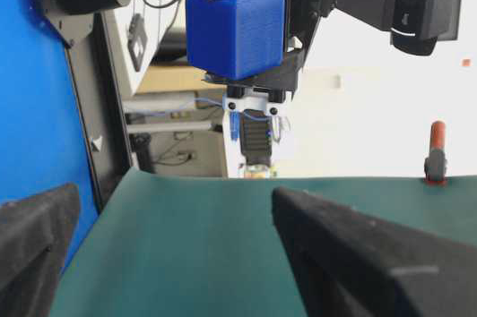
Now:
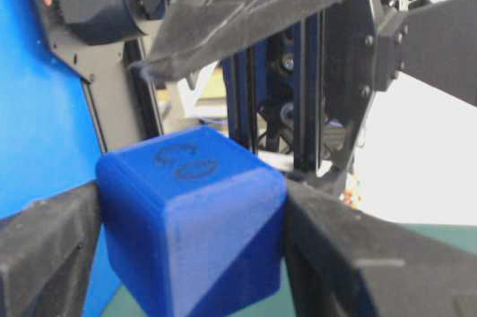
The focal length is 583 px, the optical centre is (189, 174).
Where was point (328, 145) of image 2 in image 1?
[291, 53]
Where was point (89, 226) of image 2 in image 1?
on the gripper
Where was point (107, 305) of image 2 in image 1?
[80, 243]
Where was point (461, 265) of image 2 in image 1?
on the gripper
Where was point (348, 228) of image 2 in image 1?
on the gripper
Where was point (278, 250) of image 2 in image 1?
on the gripper
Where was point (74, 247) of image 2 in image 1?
on the gripper
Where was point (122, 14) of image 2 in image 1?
out of view
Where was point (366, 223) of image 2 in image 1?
on the gripper
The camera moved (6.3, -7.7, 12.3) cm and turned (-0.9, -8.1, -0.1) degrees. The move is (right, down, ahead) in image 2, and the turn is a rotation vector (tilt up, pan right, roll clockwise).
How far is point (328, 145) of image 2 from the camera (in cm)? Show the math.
Same point in image 1: (291, 53)
Lens distortion: small
Without the rotation = (291, 53) rotated by (0.9, 8.1, 0.1) degrees = (379, 39)
Parallax in y = 39 - 145 = -106 px
Pixels from centre = 39 - 174 = -135 px
Depth = (focal length · move down - pixels from centre · move ahead) / parallax = (583 · (-7.7) - (-135) · 12.3) / (-106) = (-4489.1 - (-1660.5)) / (-106) = -2828.6 / (-106) = 26.7 cm
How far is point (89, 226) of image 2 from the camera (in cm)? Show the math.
Same point in image 1: it moves with the camera, so can't triangulate
Estimated depth ≈ 14.5 cm
